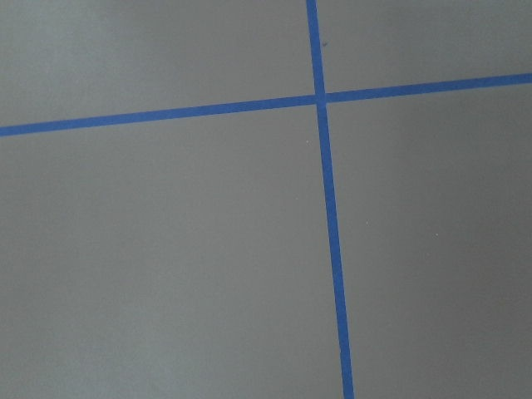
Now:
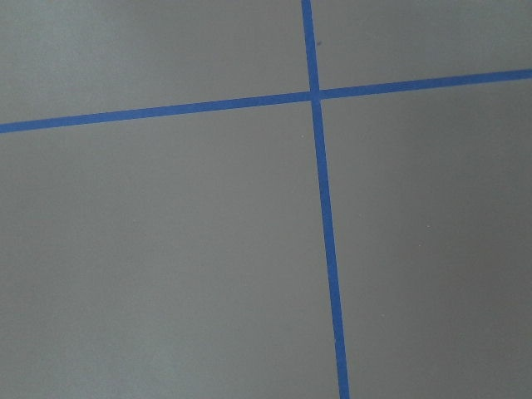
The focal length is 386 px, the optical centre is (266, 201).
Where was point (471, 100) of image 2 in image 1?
[480, 104]
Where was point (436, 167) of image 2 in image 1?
[444, 173]
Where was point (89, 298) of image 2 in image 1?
[89, 308]
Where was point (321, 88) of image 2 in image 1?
[326, 91]
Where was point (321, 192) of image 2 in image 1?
[326, 198]
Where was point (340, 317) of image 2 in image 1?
[345, 325]
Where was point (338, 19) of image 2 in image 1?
[344, 19]
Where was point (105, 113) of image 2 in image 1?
[103, 117]
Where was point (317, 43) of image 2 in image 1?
[323, 44]
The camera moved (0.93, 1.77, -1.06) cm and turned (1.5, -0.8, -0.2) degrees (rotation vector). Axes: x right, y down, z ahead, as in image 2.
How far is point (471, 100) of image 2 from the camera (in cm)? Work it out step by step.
Same point in image 1: (480, 104)
Lens distortion: small
Without the rotation = (480, 104) rotated by (-1.5, 0.8, 0.2) degrees = (486, 115)
Shift in x = 486 − 471 = 15 px
Pixels from centre = 486 − 266 = 220 px
Depth = (focal length × move right − pixels from centre × move ahead) ÷ shift = (386 × 0.93 − 220 × (-1.06)) ÷ 15 = (358.98 − (-233.2)) ÷ 15 = 592.18 ÷ 15 = 39.5 cm
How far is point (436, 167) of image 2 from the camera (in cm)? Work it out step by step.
Same point in image 1: (444, 173)
Lens distortion: small
Without the rotation = (444, 173) rotated by (-1.5, 0.8, 0.2) degrees = (450, 184)
Shift in y = 184 − 167 = 17 px
Pixels from centre = 184 − 201 = -17 px
Depth = (focal length × move down − pixels from centre × move ahead) ÷ shift = (386 × 1.77 − (-17) × (-1.06)) ÷ 17 = (683.22 − 18.02) ÷ 17 = 665.2 ÷ 17 = 39.1 cm
